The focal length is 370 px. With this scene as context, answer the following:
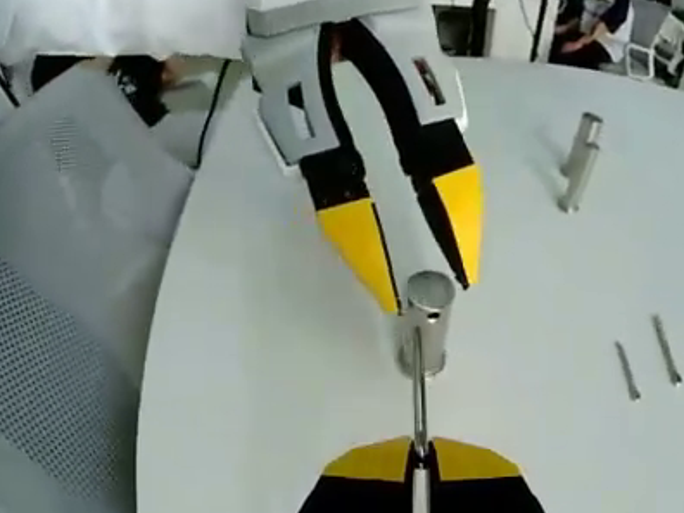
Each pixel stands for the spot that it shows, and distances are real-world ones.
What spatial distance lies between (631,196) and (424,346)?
27.6cm

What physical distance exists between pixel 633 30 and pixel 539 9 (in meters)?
0.892

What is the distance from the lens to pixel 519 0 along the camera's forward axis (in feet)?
4.692

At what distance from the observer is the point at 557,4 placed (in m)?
1.416

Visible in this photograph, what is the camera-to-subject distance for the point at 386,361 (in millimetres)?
190

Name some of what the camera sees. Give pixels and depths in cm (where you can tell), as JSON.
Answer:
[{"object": "metal pin", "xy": [427, 301], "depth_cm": 13.7}, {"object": "cotter pin", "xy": [420, 389]}]

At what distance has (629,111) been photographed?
39.4cm

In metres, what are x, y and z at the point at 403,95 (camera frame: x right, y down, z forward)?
(0.024, -0.068, 0.144)

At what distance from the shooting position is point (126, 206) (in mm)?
269

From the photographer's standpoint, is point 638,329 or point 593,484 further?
point 638,329

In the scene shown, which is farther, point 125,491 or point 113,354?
point 113,354

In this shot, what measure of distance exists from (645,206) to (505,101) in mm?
220

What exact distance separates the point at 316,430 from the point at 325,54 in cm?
17.6

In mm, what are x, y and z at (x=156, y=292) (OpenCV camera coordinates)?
(-151, 27, 270)

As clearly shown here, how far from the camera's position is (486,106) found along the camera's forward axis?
386mm

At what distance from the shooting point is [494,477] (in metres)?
0.073

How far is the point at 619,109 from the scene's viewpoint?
1.302 feet

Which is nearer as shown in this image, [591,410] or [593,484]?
[593,484]
